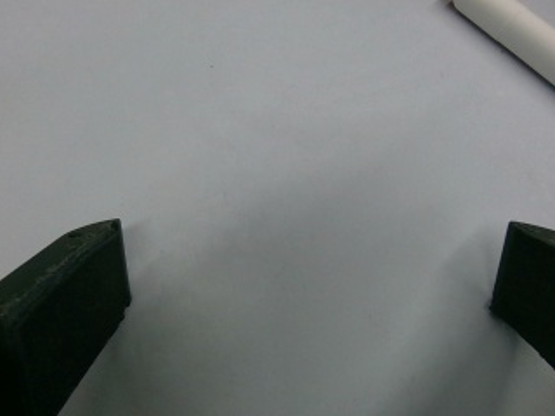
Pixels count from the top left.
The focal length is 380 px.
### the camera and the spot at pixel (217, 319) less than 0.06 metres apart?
No

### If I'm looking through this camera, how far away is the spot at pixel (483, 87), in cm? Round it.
Its depth is about 13 centimetres.

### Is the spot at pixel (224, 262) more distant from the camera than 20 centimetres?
No

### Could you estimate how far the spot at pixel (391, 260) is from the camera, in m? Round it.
Looks like 0.10 metres.

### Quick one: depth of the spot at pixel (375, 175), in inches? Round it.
Looks like 5 inches.

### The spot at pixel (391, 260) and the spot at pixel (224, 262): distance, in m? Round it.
The distance is about 0.05 metres.

